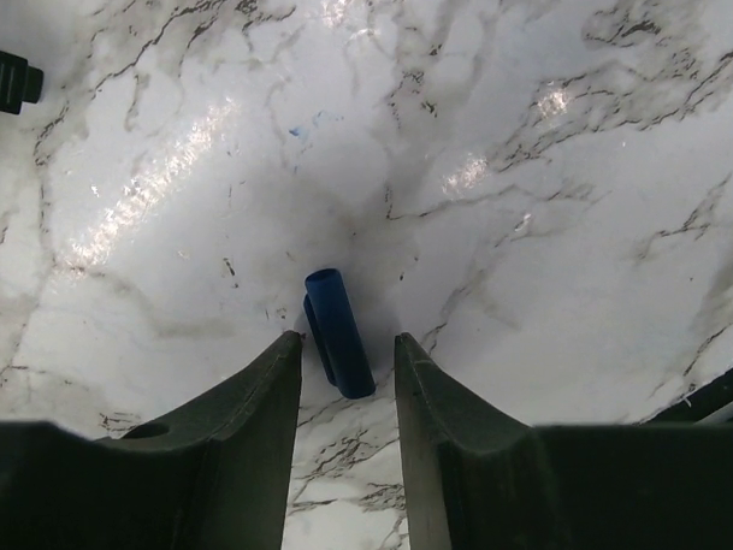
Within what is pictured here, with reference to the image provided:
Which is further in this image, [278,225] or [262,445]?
[278,225]

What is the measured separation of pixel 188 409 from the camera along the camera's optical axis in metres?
0.085

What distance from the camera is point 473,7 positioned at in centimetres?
12.1

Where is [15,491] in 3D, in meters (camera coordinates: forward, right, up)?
(0.033, -0.025, -0.016)

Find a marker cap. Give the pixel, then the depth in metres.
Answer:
[331,302], 0.140 metres

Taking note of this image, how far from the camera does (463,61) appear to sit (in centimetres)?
12.6

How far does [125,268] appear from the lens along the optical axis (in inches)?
5.58

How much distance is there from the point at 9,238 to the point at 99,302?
0.030 m

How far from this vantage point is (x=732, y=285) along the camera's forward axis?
154mm

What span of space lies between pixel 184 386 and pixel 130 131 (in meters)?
0.082

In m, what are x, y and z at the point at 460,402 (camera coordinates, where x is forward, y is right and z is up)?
(0.088, 0.018, -0.024)

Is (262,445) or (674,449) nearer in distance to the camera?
(674,449)

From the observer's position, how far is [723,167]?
5.49 inches

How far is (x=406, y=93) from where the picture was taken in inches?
5.04

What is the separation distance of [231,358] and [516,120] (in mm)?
114

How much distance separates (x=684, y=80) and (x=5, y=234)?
0.198 metres

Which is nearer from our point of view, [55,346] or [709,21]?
[709,21]

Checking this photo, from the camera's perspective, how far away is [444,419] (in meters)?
0.079
